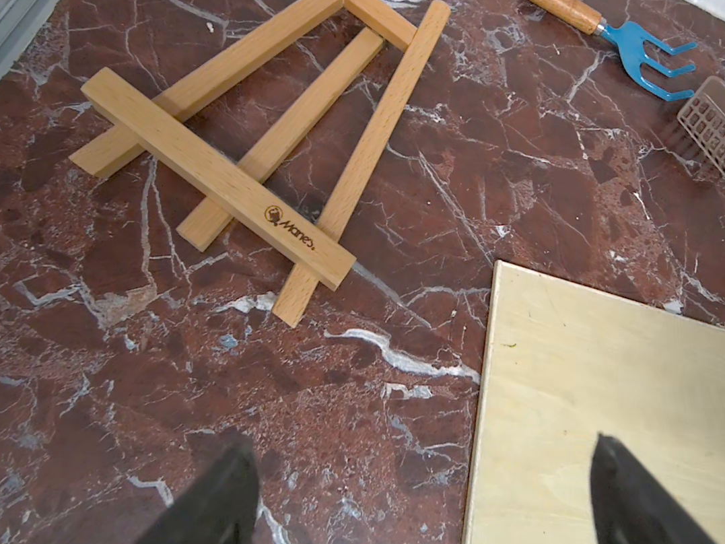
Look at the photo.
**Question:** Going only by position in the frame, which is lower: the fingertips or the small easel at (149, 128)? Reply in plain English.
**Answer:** In the frame, the fingertips appear lower than the small easel at (149, 128).

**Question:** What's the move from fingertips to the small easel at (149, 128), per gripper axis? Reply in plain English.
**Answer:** Head 165 mm to the left, 3 mm up and 203 mm forward.

